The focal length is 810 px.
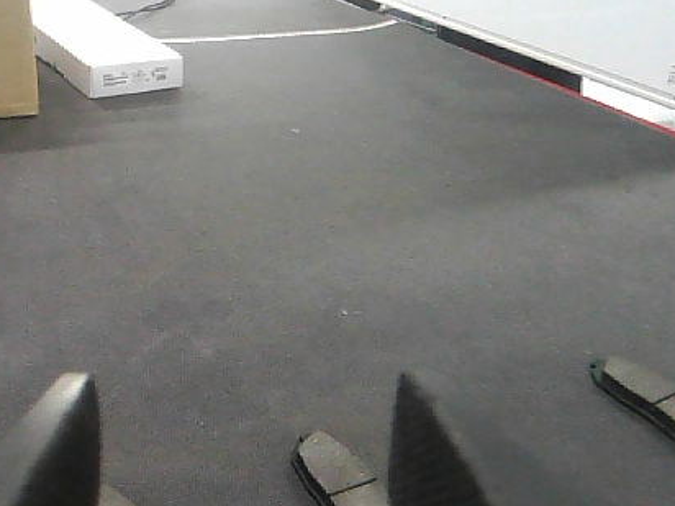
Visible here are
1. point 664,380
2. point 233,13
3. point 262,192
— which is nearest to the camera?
point 664,380

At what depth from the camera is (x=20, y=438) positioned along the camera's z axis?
0.302 ft

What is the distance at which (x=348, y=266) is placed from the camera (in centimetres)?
70.9

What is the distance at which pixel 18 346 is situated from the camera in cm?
56.2

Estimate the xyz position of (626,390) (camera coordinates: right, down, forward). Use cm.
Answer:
(19.2, 9.2, 57.5)

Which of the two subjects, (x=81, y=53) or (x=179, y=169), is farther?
(x=81, y=53)

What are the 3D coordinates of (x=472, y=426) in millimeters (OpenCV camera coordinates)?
(17, 22, 104)

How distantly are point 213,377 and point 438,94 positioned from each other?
760mm

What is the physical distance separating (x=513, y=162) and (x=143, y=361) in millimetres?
563

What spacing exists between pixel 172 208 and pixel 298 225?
0.126 meters

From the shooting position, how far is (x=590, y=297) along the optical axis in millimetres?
700

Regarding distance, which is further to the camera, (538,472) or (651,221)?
(651,221)

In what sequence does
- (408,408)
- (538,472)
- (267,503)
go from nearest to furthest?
(538,472), (408,408), (267,503)

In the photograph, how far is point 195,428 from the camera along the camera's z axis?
1.661ft

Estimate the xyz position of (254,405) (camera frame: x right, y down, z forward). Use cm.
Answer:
(-5.5, 10.0, 53.2)

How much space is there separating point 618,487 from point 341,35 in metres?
1.141

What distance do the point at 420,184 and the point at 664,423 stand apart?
1.317ft

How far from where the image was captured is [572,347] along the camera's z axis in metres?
0.631

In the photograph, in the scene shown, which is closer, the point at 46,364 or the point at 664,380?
the point at 46,364

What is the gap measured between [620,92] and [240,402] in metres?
0.905

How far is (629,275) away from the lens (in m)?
0.743

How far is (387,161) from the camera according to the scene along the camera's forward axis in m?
0.944

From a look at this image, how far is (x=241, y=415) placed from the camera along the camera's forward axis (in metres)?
0.522
